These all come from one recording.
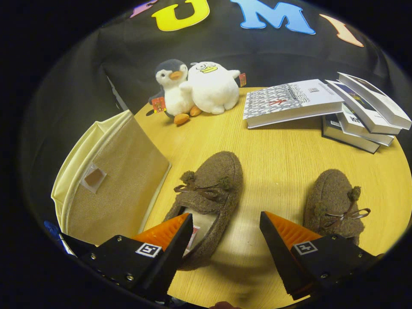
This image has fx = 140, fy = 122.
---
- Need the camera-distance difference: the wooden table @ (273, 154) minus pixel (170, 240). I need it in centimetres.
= 18.5
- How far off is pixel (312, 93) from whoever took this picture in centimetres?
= 23.8
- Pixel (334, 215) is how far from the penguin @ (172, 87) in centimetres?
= 48.6
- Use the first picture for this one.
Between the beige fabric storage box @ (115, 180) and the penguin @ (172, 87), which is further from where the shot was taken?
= penguin
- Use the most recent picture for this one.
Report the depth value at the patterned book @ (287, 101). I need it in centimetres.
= 27.3
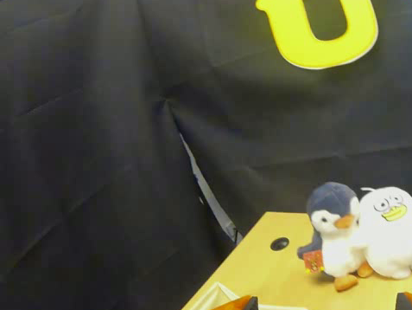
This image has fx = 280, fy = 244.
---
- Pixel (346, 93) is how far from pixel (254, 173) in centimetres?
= 45.7
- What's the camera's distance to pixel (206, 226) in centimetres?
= 119.7
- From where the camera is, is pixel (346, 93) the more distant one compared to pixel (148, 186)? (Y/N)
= N
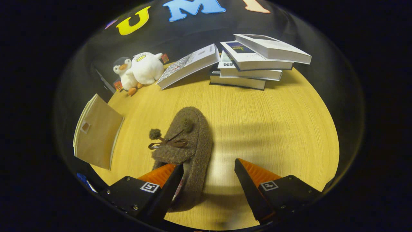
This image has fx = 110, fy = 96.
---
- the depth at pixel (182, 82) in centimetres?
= 35.9
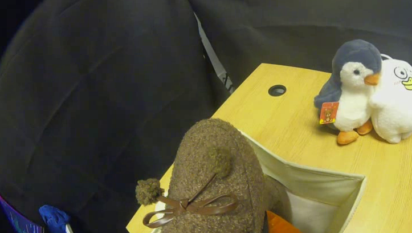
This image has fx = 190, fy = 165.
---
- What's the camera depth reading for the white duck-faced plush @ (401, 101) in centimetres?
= 19.8
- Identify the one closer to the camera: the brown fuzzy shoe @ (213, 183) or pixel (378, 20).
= brown fuzzy shoe @ (213, 183)
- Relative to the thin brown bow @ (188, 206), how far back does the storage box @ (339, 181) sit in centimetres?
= 4.5
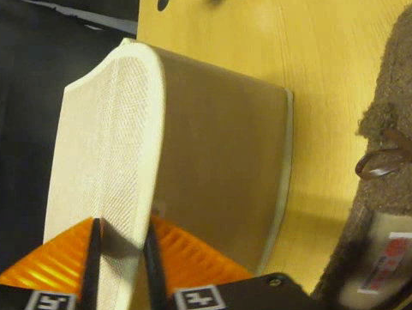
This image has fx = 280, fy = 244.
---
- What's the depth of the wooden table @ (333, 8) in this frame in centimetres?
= 22.0
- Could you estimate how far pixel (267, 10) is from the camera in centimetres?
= 29.5
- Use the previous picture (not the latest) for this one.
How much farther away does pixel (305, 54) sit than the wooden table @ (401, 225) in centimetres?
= 46.0
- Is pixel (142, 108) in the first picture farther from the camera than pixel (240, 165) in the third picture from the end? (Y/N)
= Y
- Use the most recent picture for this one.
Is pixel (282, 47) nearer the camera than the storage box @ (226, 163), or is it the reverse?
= storage box @ (226, 163)
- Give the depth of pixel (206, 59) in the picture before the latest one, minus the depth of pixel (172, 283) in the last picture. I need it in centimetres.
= 87.2
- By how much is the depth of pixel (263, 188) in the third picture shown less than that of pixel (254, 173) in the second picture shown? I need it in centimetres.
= 92.7
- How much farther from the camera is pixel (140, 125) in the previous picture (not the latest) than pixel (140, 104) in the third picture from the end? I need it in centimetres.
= 48.8
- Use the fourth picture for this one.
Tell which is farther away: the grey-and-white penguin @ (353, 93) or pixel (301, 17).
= pixel (301, 17)
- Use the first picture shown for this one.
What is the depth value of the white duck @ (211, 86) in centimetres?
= 34.6
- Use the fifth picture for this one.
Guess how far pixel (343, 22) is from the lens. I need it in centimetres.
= 21.6
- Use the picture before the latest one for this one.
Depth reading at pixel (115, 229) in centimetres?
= 81.3
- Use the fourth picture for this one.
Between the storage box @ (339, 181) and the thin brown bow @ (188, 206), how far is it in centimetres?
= 16.7
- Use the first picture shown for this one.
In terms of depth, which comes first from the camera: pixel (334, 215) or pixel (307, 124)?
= pixel (334, 215)
